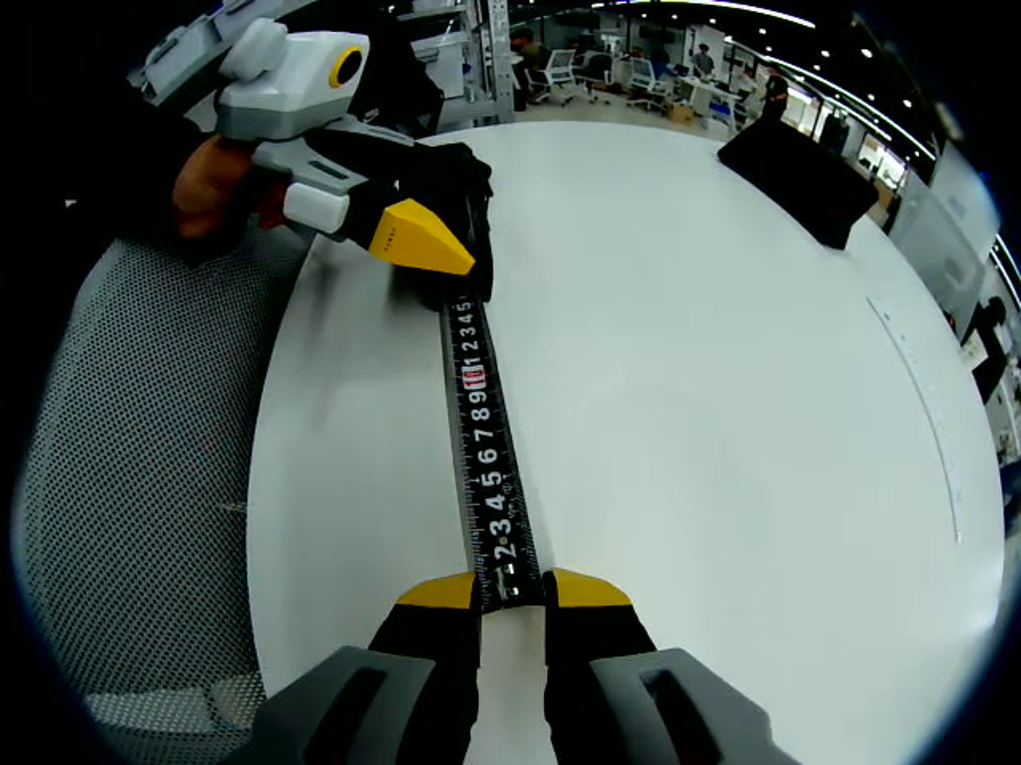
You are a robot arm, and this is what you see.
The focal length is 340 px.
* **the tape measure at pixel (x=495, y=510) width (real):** 2.3 cm
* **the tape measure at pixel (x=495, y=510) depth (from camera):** 11.5 cm
